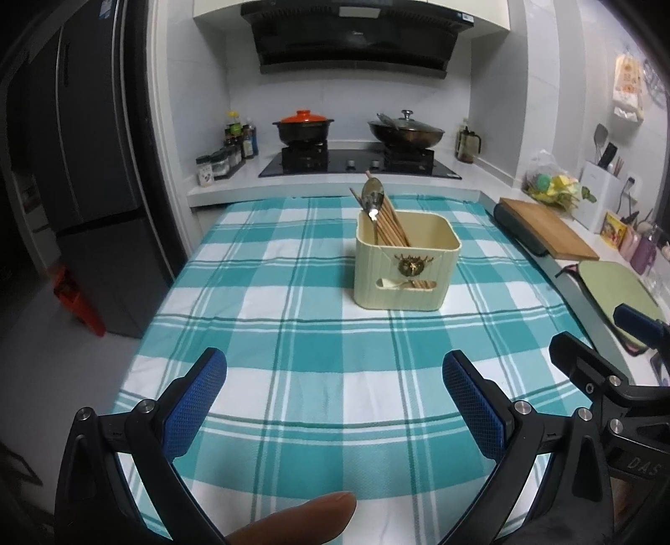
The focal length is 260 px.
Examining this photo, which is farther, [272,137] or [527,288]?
[272,137]

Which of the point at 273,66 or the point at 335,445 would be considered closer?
the point at 335,445

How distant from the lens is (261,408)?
0.29 meters

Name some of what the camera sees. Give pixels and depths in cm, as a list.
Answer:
- checked cloth [292,293]: 45.2 cm
- spoon [372,194]: 40.8 cm
- cream holder [404,268]: 36.1 cm

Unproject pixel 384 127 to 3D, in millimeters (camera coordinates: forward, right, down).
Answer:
(827, 190, -555)

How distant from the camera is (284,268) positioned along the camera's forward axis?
511 millimetres

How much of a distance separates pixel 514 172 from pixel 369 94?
0.76 m

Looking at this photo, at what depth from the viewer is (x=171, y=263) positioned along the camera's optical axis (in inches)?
33.71

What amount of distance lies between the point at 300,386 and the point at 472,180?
3.058 ft

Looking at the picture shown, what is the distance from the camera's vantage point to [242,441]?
24.9 centimetres

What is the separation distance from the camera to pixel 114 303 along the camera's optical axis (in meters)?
1.02

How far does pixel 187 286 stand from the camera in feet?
1.54

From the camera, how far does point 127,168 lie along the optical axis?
2.010ft

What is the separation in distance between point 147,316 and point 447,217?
54.26 inches

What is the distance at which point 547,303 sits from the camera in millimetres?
406

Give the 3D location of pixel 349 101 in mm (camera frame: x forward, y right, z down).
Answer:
(1045, 78, -856)

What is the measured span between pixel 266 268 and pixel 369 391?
0.32m

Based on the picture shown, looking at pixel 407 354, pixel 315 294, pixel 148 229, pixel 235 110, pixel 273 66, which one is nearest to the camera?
pixel 407 354
